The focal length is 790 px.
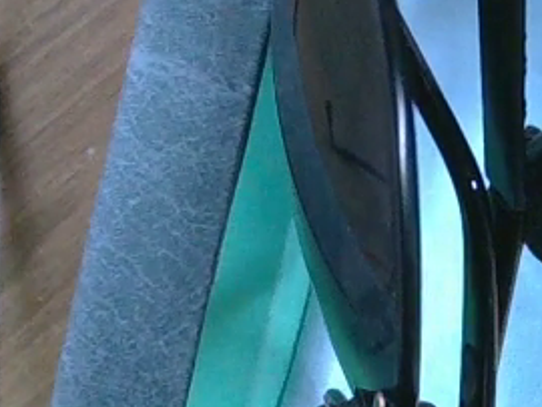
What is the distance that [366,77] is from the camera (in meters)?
0.080

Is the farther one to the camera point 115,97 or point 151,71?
point 115,97

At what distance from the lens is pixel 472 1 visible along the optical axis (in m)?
0.164

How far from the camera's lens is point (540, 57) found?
160mm

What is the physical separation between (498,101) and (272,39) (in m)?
0.028

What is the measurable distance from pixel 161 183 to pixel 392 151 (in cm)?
3.1

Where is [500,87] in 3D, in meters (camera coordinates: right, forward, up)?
(0.024, 0.079, 0.012)

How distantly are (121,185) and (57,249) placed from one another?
95 mm

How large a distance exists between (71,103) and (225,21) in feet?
0.323

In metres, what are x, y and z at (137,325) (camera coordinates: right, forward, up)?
(-0.015, 0.096, -0.014)

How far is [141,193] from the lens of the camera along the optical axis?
3.83 inches

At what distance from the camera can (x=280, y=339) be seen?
16.9 cm

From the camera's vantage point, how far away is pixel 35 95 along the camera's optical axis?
0.188 m

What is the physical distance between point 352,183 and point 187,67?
2.7 centimetres

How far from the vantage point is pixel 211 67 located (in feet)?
0.316

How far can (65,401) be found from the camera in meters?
0.097

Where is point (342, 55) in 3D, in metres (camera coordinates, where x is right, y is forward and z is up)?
(0.008, 0.082, 0.016)

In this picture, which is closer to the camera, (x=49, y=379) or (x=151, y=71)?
(x=151, y=71)

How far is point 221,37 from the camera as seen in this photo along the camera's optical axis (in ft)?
0.316
